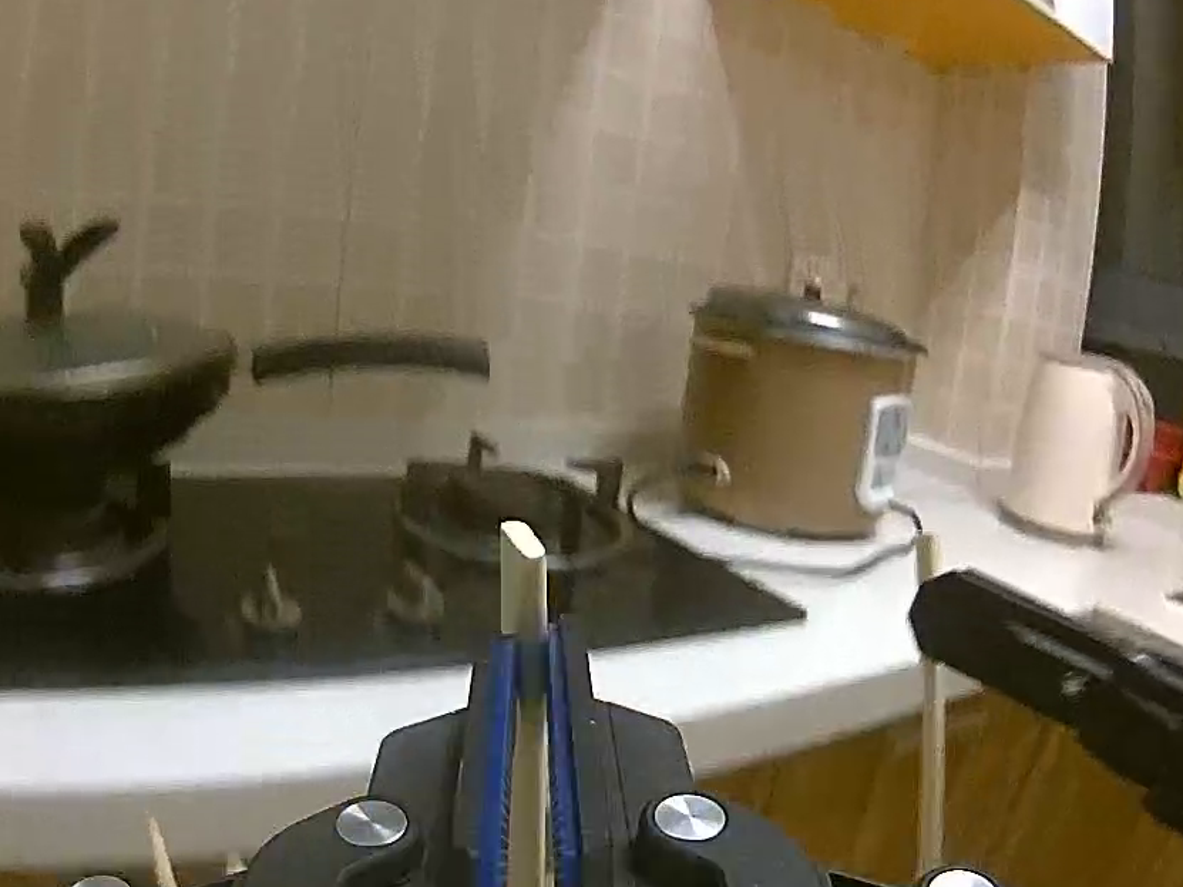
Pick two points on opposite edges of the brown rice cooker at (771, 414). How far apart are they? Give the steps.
Physical size ≈ 25.1 cm
Endpoints: (683, 403), (909, 432)
Size in the image = √((909 − 683)² + (432 − 403)²) = 228 px
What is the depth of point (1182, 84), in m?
1.22
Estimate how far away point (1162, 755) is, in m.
0.10
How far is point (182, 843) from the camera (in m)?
0.37
